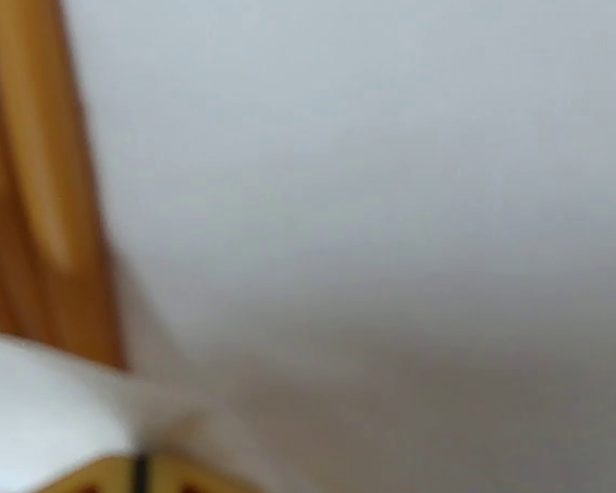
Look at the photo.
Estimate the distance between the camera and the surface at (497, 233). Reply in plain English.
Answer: It's about 56 mm away.
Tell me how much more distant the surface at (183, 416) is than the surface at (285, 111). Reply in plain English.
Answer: 24 mm more distance.
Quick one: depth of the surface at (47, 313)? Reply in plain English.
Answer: 97 mm from the camera.
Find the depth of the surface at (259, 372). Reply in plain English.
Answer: Estimated at 80 mm.
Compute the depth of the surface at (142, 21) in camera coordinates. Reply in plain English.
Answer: The depth is 70 mm.
